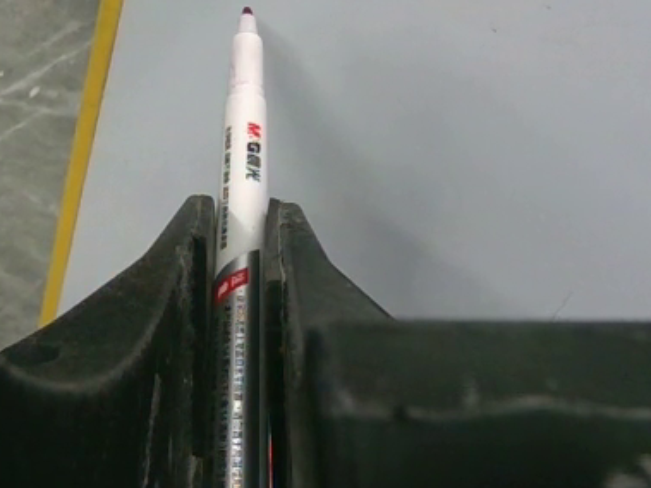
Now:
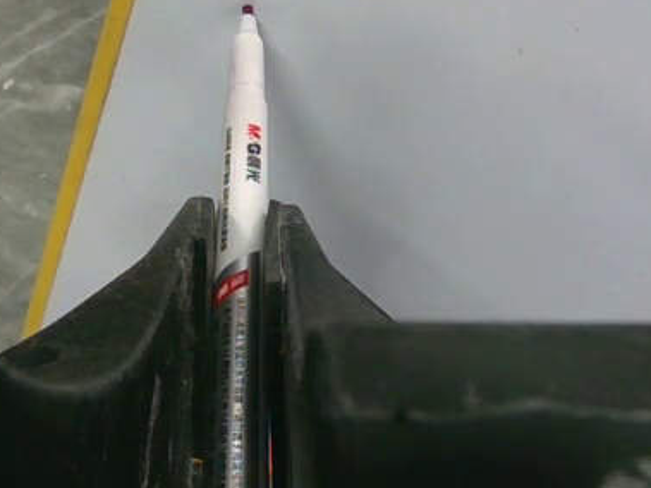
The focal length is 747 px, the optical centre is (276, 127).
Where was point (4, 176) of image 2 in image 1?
[30, 178]
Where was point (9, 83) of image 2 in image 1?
[35, 90]
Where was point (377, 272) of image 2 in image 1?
[375, 255]
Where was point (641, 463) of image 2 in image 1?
on the gripper
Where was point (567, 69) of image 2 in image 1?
[544, 47]
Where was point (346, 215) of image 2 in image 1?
[340, 198]
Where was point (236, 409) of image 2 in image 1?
moved
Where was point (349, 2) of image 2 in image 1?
out of view
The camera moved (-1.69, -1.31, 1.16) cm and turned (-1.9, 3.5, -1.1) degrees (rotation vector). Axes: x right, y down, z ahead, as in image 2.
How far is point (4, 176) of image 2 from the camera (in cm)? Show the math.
Match in image 1: (30, 178)
Lens distortion: small
Corrected for the turn = (30, 178) rotated by (1.9, -3.5, 1.1) degrees = (-22, 149)
Parallax in y = 149 - 176 = -27 px
Pixels from centre = 149 - 127 = 22 px
Depth = (focal length * move down - pixels from centre * move ahead) / parallax = (747 * (-1.31) - 22 * 1.16) / (-27) = (-978.57 - 25.52) / (-27) = -1004.09 / (-27) = 37.2 cm
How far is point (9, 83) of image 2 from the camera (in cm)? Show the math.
Match in image 1: (35, 90)
Lens distortion: small
Corrected for the turn = (35, 90) rotated by (1.9, -3.5, 1.1) degrees = (-16, 59)
Parallax in x = -16 - 9 = -25 px
Pixels from centre = -16 - 276 = -292 px
Depth = (focal length * move right - pixels from centre * move ahead) / parallax = (747 * (-1.69) - (-292) * 1.16) / (-25) = (-1262.43 - (-338.72)) / (-25) = -923.71 / (-25) = 36.9 cm
